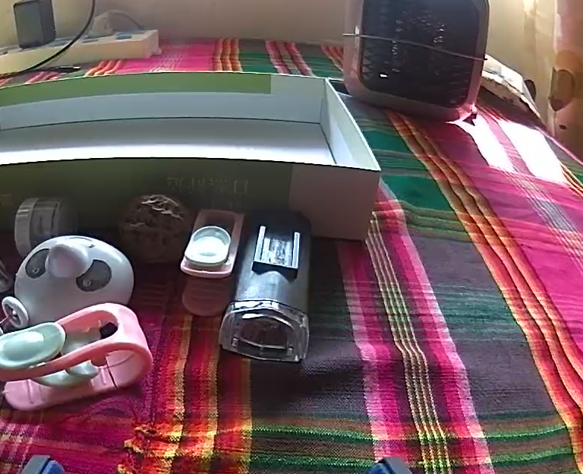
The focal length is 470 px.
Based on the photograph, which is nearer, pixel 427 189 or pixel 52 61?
pixel 427 189

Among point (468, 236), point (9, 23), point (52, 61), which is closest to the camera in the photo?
point (468, 236)

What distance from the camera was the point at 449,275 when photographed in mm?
202

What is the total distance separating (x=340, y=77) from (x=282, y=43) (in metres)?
0.17

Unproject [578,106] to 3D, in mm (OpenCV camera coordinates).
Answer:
(333, -167, 453)

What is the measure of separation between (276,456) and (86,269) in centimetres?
8.8

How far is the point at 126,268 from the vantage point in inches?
6.11

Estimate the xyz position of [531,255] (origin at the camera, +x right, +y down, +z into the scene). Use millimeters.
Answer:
(129, 3, 228)

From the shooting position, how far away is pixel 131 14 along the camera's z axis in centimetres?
58.9

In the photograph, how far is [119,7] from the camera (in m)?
0.58

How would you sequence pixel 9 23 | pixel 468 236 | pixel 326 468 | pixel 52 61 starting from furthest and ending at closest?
pixel 9 23
pixel 52 61
pixel 468 236
pixel 326 468

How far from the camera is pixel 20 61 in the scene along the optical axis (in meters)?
0.48

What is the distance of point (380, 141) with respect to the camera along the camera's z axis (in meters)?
0.32

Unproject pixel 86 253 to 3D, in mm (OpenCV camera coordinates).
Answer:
(-70, 4, 149)

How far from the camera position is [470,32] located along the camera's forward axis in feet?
1.11

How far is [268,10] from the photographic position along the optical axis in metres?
0.61

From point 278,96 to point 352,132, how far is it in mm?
96

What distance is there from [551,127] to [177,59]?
43.2 cm

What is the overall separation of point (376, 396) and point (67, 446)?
0.315 feet

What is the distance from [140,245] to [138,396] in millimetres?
60

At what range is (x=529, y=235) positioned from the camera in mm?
247

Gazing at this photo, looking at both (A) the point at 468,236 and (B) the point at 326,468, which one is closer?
(B) the point at 326,468

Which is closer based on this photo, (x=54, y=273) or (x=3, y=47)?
(x=54, y=273)
